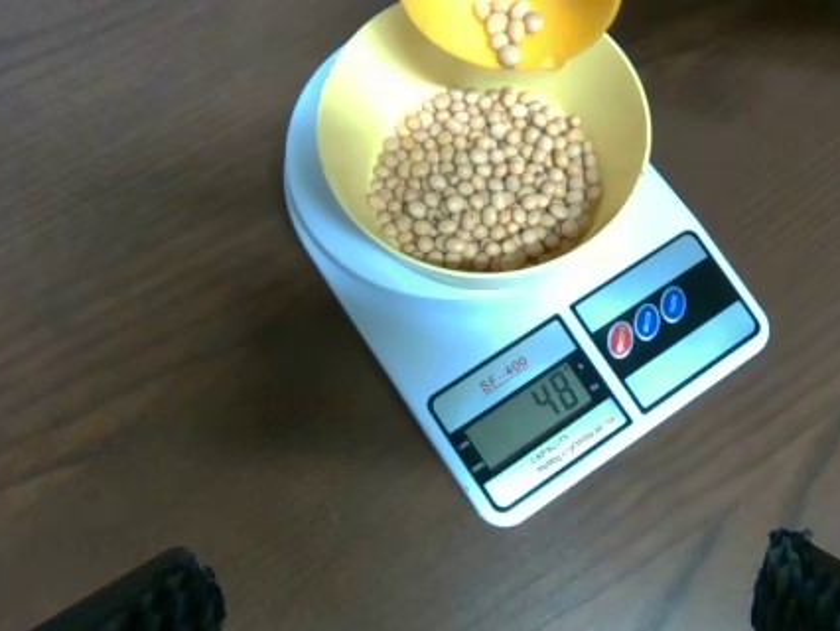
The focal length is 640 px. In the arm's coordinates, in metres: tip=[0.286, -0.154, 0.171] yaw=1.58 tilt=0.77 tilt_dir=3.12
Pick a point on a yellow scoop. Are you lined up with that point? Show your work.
Yellow scoop: pixel (551, 40)
Spot straight below the gripper: (472, 570)
Offset right in the image: about 0.026 m
Offset up in the image: about 0.183 m
Image right, in the arm's axes = (cos(yaw), sin(yaw)) = (cos(1.58), sin(1.58)) = (-0.009, 1.000)
Image up, in the arm's axes = (-sin(yaw), cos(yaw)) = (-1.000, -0.009)
Move = offset right * image right + offset up * image up = 0.026 * (-0.009, 1.000) + 0.183 * (-1.000, -0.009) = (-0.183, 0.024) m
Target = tip + move = (0.286, -0.154) + (-0.183, 0.024) = (0.103, -0.130) m
Length of the move = sqrt((-0.183)^2 + 0.024^2) = 0.185 m
Lined up (within 0.02 m)? 0.185 >= 0.02, so no
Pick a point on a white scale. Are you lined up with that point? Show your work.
White scale: pixel (547, 367)
Spot straight below the gripper: (472, 570)
Offset right in the image: about 0.030 m
Offset up in the image: about 0.081 m
Image right, in the arm's axes = (cos(yaw), sin(yaw)) = (cos(1.58), sin(1.58)) = (-0.009, 1.000)
Image up, in the arm's axes = (-sin(yaw), cos(yaw)) = (-1.000, -0.009)
Move = offset right * image right + offset up * image up = 0.030 * (-0.009, 1.000) + 0.081 * (-1.000, -0.009) = (-0.081, 0.029) m
Target = tip + move = (0.286, -0.154) + (-0.081, 0.029) = (0.205, -0.125) m
Length of the move = sqrt((-0.081)^2 + 0.029^2) = 0.086 m
Lined up (within 0.02 m)? 0.086 >= 0.02, so no
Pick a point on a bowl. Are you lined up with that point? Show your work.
Bowl: pixel (393, 70)
Spot straight below the gripper: (472, 570)
Offset right in the image: about -0.035 m
Offset up in the image: about 0.190 m
Image right, in the arm's axes = (cos(yaw), sin(yaw)) = (cos(1.58), sin(1.58)) = (-0.009, 1.000)
Image up, in the arm's axes = (-sin(yaw), cos(yaw)) = (-1.000, -0.009)
Move = offset right * image right + offset up * image up = -0.035 * (-0.009, 1.000) + 0.190 * (-1.000, -0.009) = (-0.190, -0.037) m
Target = tip + move = (0.286, -0.154) + (-0.190, -0.037) = (0.096, -0.191) m
Length of the move = sqrt((-0.190)^2 + (-0.037)^2) = 0.194 m
Lined up (within 0.02 m)? 0.194 >= 0.02, so no
